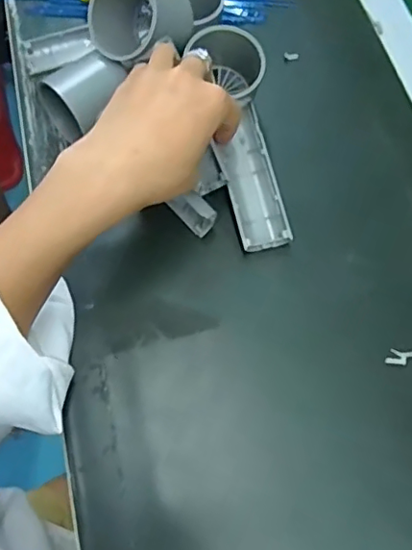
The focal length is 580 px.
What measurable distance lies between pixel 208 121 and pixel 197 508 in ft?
0.720

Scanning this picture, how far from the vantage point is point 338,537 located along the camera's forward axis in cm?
35.6

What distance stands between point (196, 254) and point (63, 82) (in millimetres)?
153

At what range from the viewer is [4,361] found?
294mm

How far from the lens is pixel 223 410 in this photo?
0.366 meters

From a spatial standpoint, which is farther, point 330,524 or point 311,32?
point 311,32

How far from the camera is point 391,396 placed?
1.226ft

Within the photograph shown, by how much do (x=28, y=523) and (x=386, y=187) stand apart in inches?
13.61

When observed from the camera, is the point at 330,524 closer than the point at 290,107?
Yes

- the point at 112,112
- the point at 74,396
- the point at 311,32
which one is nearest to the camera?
the point at 112,112

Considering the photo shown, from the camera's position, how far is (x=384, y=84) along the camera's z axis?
1.527 ft

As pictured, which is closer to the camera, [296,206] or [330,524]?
[330,524]

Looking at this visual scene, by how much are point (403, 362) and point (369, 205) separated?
4.50 inches

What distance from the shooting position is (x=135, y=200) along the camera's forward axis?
1.011 ft

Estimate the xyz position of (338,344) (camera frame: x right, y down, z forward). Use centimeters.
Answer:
(8.5, 4.4, 38.5)

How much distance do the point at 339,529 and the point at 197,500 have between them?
8.5 centimetres

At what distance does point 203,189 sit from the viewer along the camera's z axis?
40.6 centimetres

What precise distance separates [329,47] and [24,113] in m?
0.257

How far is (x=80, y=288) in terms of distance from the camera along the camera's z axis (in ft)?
1.261

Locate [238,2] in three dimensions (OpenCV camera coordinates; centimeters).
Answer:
(2.8, -23.6, 48.8)

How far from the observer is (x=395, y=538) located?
1.160ft

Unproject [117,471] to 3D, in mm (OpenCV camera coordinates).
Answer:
(-52, 113, 345)

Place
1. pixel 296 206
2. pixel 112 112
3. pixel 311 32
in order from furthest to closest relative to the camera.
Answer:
pixel 311 32 > pixel 296 206 > pixel 112 112
